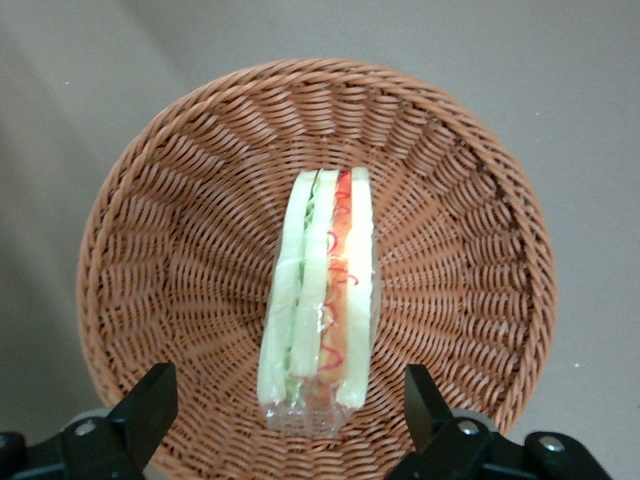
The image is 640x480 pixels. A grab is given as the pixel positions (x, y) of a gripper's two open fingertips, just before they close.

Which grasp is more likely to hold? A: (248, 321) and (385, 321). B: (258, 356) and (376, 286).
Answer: A

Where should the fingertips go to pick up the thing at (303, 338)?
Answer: [[237, 306], [401, 305]]

